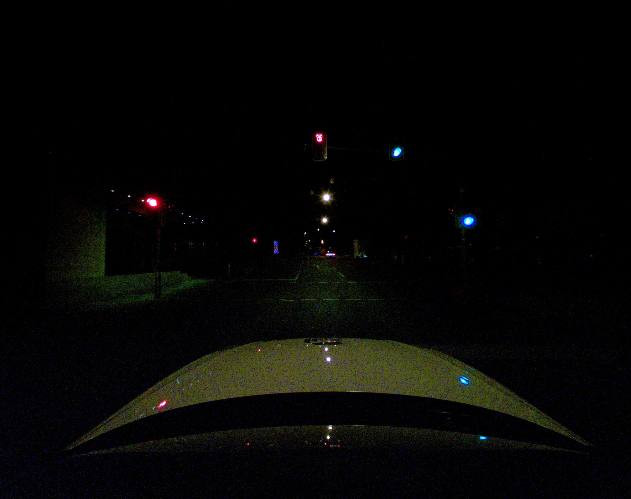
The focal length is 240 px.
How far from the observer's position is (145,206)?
28.4ft

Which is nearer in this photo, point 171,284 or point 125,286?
point 125,286

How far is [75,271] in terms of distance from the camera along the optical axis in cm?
645

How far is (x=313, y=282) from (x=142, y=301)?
263 inches

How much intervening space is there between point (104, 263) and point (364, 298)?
814 cm

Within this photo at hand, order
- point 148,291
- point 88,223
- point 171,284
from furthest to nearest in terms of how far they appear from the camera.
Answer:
1. point 171,284
2. point 148,291
3. point 88,223

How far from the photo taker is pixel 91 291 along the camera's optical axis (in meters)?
6.88

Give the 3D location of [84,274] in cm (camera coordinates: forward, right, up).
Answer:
(669, -666, -74)

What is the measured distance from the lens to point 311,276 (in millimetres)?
13831

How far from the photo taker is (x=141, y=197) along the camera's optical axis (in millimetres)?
7442

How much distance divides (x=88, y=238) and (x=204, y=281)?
522 centimetres

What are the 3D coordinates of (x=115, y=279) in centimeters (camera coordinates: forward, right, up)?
(770, -665, -101)

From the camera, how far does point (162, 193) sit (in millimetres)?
9262

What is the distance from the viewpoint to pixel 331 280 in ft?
40.2

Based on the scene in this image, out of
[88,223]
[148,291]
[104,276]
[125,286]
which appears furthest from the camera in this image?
[148,291]

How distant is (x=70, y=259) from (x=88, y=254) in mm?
483

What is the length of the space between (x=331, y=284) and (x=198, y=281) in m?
6.45

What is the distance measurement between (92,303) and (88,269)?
1004 millimetres

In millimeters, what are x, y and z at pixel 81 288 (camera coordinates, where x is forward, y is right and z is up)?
(6620, -6672, -1124)

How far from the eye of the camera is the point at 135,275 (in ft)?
28.0

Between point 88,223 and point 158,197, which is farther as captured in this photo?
point 158,197

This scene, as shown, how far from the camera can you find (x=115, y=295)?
766 centimetres
